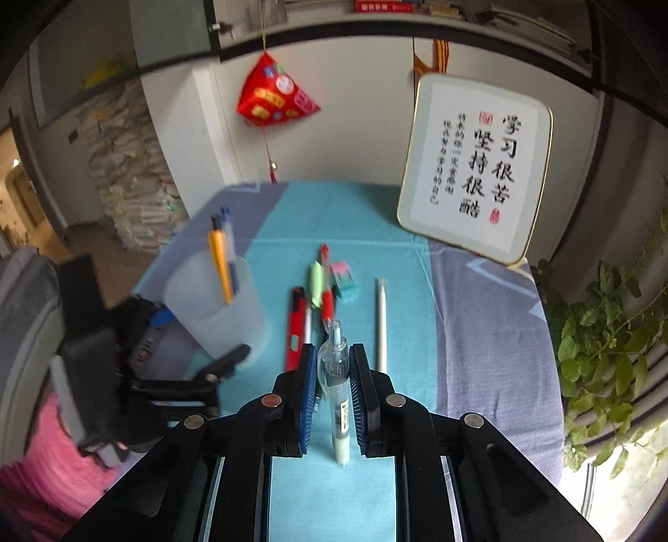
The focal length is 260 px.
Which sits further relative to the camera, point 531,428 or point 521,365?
point 521,365

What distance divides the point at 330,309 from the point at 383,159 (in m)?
0.503

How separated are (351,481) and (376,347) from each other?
12.8 centimetres

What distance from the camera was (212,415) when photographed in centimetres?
14.6

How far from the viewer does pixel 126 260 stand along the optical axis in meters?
1.250

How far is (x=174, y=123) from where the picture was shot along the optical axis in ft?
1.793

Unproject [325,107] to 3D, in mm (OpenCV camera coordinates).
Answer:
(-17, -432, 519)

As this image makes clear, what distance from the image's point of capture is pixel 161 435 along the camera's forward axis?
11.5 centimetres

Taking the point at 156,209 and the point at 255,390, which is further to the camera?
the point at 156,209

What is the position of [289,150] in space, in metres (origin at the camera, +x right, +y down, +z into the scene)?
(-0.116, -0.368, 0.631)

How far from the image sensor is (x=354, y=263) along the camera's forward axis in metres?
0.317

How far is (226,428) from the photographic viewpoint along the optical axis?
6.8 cm

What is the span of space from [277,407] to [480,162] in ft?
1.124

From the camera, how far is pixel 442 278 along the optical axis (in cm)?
28.8

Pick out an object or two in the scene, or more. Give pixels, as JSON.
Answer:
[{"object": "clear gel pen", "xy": [336, 375]}]

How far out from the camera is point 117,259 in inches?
50.14

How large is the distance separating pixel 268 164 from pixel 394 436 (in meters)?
0.759
